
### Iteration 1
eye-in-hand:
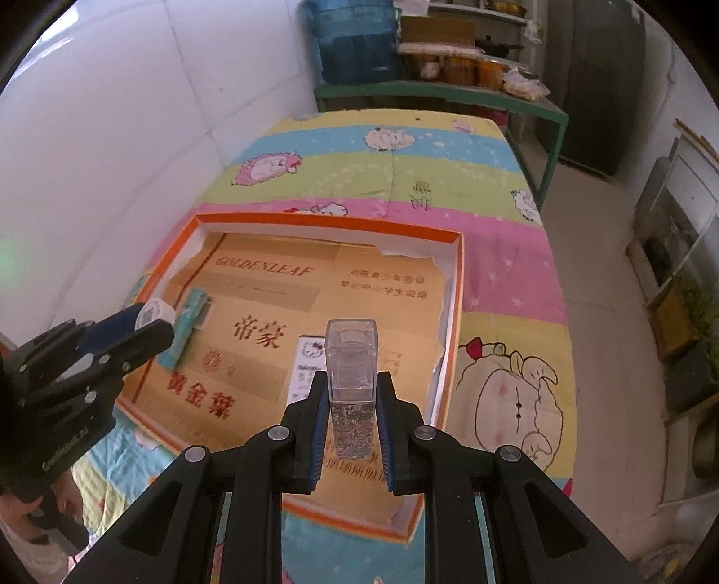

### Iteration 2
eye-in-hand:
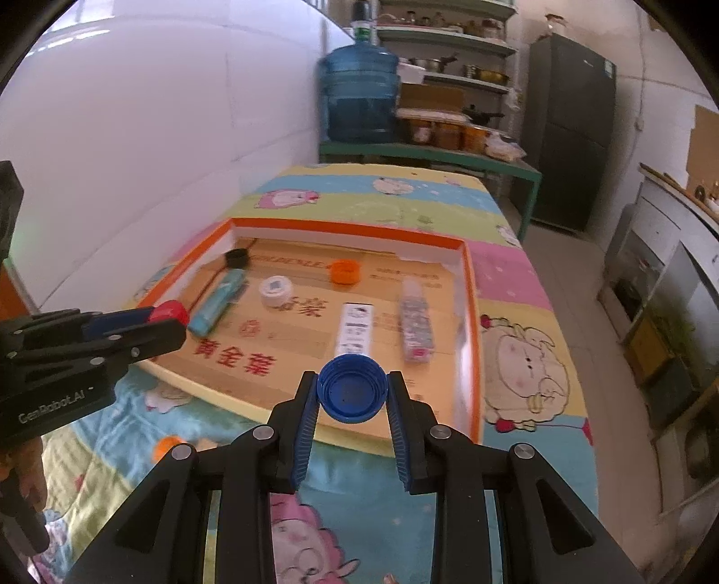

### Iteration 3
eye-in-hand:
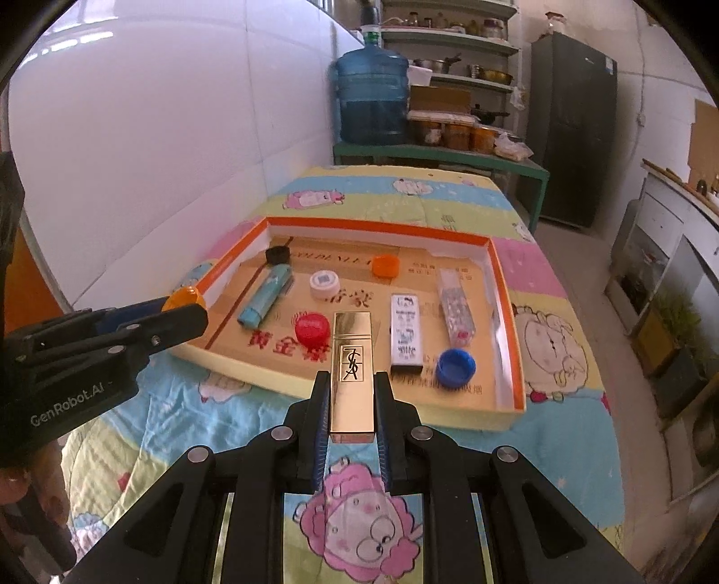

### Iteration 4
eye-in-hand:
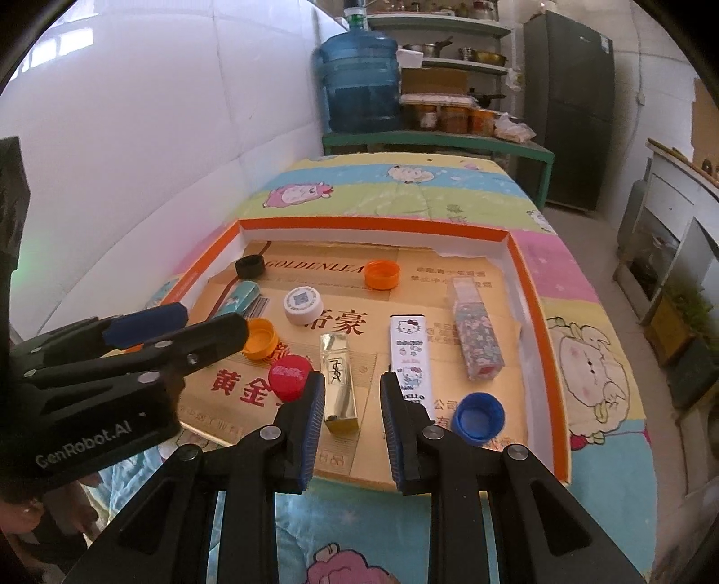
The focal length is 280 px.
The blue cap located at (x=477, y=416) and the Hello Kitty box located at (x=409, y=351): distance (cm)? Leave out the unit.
5.9
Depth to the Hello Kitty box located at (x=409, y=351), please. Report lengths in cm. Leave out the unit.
17.0
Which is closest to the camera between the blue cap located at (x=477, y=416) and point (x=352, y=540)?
point (x=352, y=540)
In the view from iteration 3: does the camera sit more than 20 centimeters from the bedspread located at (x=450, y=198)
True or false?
true
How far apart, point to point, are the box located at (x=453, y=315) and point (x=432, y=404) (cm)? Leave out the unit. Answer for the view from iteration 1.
6.4
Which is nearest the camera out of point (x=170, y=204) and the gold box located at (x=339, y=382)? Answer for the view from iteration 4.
gold box located at (x=339, y=382)
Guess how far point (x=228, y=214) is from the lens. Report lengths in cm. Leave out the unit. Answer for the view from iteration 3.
42.4
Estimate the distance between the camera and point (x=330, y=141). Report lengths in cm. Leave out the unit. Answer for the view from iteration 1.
41.5
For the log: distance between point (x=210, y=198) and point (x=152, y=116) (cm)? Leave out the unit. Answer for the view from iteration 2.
19.5
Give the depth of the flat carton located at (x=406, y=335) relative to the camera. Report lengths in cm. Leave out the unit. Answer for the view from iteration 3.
22.0
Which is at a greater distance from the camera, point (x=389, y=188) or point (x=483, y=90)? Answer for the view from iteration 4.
point (x=483, y=90)
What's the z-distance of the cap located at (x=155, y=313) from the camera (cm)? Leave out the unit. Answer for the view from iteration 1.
14.0
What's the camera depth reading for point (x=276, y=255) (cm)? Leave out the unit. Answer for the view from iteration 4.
28.6
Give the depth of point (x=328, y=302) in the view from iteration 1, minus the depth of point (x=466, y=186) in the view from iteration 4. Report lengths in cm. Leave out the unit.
-18.3
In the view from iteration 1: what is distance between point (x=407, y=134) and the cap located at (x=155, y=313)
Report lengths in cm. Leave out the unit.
45.3
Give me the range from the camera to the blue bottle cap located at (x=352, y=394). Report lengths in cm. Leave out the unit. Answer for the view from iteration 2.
11.4
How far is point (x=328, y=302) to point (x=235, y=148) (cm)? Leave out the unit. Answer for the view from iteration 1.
43.5
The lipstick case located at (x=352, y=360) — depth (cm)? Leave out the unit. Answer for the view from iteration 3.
11.8
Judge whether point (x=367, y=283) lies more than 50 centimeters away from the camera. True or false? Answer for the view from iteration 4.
false
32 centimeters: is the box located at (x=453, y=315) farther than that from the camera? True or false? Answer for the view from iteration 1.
false
